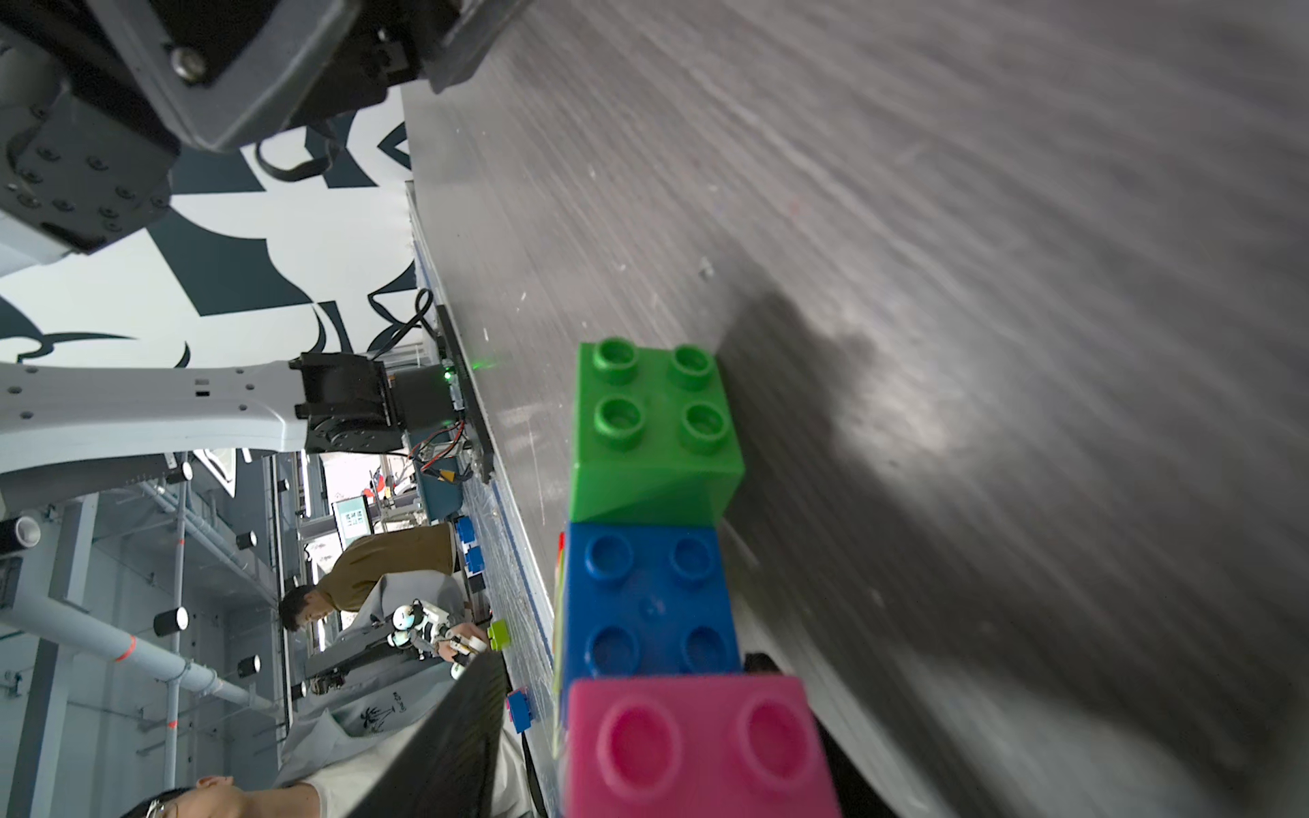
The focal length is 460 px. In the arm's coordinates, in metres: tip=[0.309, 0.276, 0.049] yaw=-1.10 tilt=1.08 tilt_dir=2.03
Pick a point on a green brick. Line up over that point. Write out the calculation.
Green brick: pixel (656, 450)
Going straight down, the gripper lands at: (771, 603)
Gap right in the picture ≈ -0.007 m
Gap up in the picture ≈ 0.045 m
Picture right, in the arm's axes = (cos(yaw), sin(yaw)) = (cos(-1.10), sin(-1.10)) = (0.454, -0.891)
Picture up, in the arm's axes = (-sin(yaw), cos(yaw)) = (0.891, 0.454)
Move = gap right · picture right + gap up · picture up = -0.007 · (0.454, -0.891) + 0.045 · (0.891, 0.454) = (0.037, 0.027) m
New position = tip + move = (0.309, 0.276) + (0.037, 0.027) = (0.346, 0.303) m
Distance to move = √(0.037² + 0.027²) = 0.046 m
Lined up before moving (within 0.02 m)? 0.046 ≥ 0.02, so no
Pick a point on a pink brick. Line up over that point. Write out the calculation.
Pink brick: pixel (716, 751)
Going straight down, the gripper lands at: (771, 603)
Gap right in the picture ≈ 0.031 m (as if seen from straight overhead; perspective puts the point's pixel left of the landing spot)
Gap up in the picture ≈ 0.030 m (as if seen from straight overhead; perspective puts the point's pixel below the landing spot)
Picture right, in the arm's axes = (cos(yaw), sin(yaw)) = (cos(-1.10), sin(-1.10)) = (0.454, -0.891)
Picture up, in the arm's axes = (-sin(yaw), cos(yaw)) = (0.891, 0.454)
Move = gap right · picture right + gap up · picture up = 0.031 · (0.454, -0.891) + 0.030 · (0.891, 0.454) = (0.041, -0.014) m
New position = tip + move = (0.309, 0.276) + (0.041, -0.014) = (0.350, 0.262) m
Distance to move = √(0.041² + (-0.014)²) = 0.043 m
Lined up before moving (within 0.02 m)? 0.043 ≥ 0.02, so no
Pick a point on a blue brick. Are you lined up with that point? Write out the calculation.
Blue brick: pixel (648, 609)
Going straight down, the gripper lands at: (771, 603)
Gap right in the picture ≈ 0.005 m (as if seen from straight overhead; perspective puts the point's pixel left of the landing spot)
Gap up in the picture ≈ 0.022 m
Picture right, in the arm's axes = (cos(yaw), sin(yaw)) = (cos(-1.10), sin(-1.10)) = (0.454, -0.891)
Picture up, in the arm's axes = (-sin(yaw), cos(yaw)) = (0.891, 0.454)
Move = gap right · picture right + gap up · picture up = 0.005 · (0.454, -0.891) + 0.022 · (0.891, 0.454) = (0.022, 0.006) m
New position = tip + move = (0.309, 0.276) + (0.022, 0.006) = (0.331, 0.282) m
Distance to move = √(0.022² + 0.006²) = 0.023 m
Lined up (within 0.02 m)? 0.023 ≥ 0.02, so no
